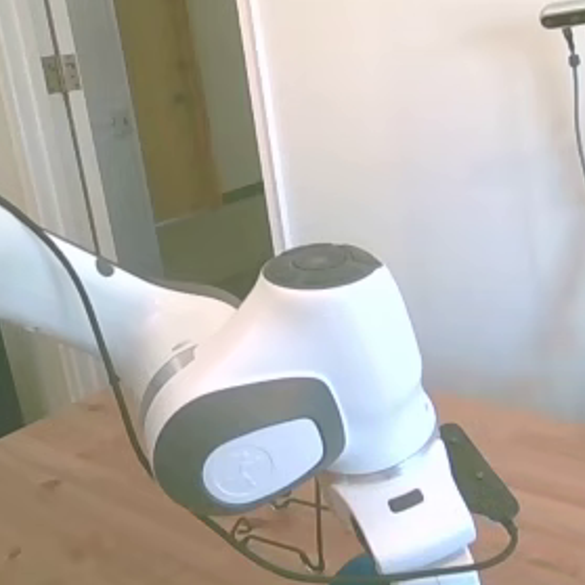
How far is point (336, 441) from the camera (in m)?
0.48
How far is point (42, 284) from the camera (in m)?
0.51
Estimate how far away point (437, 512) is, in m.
0.49
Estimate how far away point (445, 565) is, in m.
0.49
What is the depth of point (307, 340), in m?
0.47
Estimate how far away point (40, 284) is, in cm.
50.8
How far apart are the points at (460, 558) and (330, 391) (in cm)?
12.9
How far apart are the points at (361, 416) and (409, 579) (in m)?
0.10
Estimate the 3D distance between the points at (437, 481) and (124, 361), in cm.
22.0
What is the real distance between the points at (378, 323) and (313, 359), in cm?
4.3
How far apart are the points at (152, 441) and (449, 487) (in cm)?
18.1
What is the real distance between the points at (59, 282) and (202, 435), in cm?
14.4
